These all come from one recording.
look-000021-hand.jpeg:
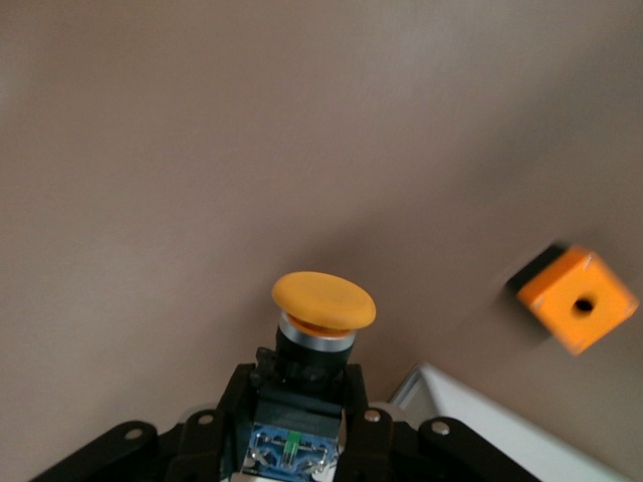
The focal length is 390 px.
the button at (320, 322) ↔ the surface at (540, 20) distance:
40.9 cm
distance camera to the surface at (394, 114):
40.7 cm
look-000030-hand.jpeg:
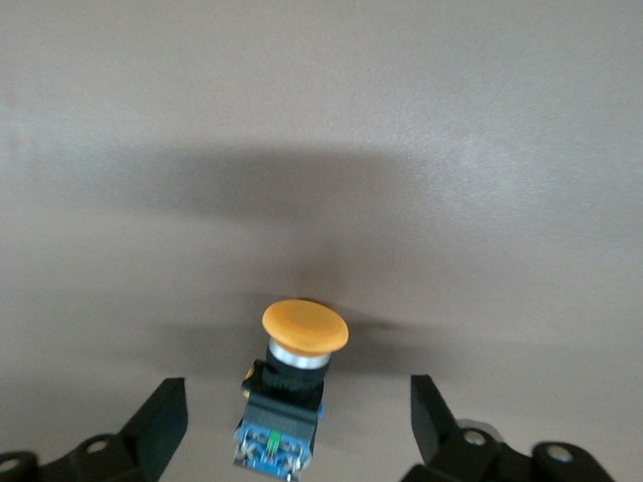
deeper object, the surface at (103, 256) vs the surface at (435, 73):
the surface at (103, 256)
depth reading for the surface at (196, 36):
17.1 cm
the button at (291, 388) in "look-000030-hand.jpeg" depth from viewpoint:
17.1 cm
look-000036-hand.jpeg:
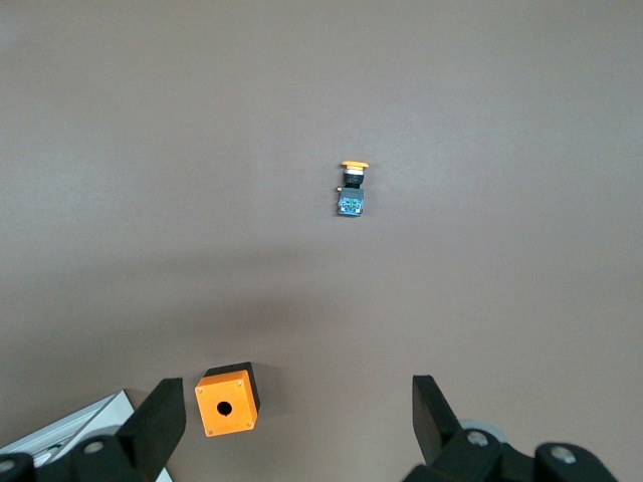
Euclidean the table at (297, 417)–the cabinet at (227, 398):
13.2 cm
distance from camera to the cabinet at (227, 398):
55.6 cm
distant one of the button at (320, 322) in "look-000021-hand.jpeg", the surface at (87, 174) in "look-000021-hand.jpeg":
the surface at (87, 174) in "look-000021-hand.jpeg"
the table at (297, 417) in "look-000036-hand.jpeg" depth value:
62.7 cm
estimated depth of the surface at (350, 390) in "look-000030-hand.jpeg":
19.6 cm
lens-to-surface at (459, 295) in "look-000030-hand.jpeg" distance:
18.1 cm
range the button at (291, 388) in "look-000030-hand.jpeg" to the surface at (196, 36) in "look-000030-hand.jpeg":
16.1 cm
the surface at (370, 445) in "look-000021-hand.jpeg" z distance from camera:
10.1 cm
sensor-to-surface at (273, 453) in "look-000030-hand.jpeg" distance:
17.2 cm
